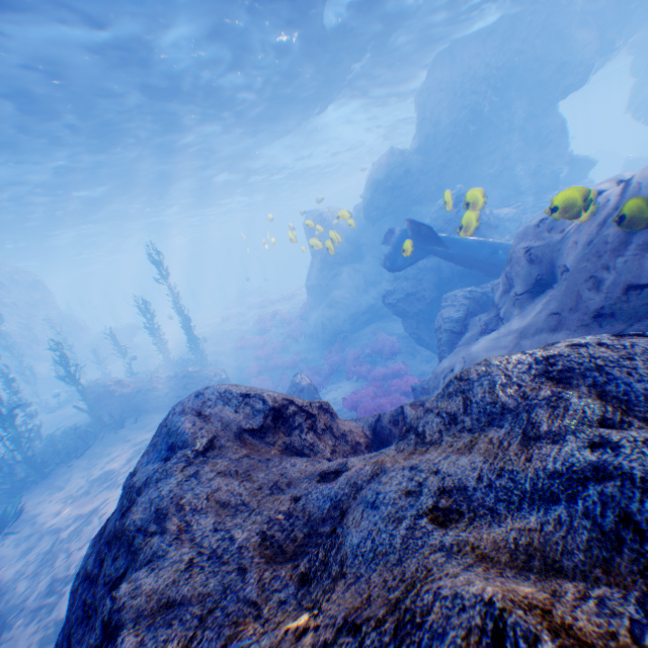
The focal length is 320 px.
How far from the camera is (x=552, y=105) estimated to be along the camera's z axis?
1898 centimetres

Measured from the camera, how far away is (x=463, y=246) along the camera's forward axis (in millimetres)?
11914

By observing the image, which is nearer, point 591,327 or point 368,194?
point 591,327

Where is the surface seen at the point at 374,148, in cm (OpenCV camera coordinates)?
(585, -2050, 3781)

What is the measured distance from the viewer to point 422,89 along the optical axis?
1914cm

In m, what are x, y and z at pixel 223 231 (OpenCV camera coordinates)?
(-21.44, -19.71, 68.94)

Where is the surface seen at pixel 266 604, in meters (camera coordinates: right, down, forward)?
(-0.25, 1.23, 1.41)

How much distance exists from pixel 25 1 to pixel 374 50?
14030 mm

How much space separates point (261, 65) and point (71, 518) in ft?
59.0

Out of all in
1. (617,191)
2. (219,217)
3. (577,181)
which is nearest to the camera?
(617,191)

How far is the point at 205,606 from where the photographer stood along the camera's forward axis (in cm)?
150

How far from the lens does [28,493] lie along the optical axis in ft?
34.5

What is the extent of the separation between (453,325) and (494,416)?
836 cm

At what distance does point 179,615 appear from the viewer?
4.92 ft

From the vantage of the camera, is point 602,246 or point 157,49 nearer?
point 602,246

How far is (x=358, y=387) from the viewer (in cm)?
1493

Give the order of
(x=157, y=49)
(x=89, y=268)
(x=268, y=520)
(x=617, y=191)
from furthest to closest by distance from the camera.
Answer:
(x=89, y=268), (x=157, y=49), (x=617, y=191), (x=268, y=520)

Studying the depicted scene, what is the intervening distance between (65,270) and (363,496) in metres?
67.4

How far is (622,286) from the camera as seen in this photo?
402 centimetres

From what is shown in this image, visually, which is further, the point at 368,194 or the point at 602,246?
the point at 368,194

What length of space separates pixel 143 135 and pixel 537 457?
21790mm

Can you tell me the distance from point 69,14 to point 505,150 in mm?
20705

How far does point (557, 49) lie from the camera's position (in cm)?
1784
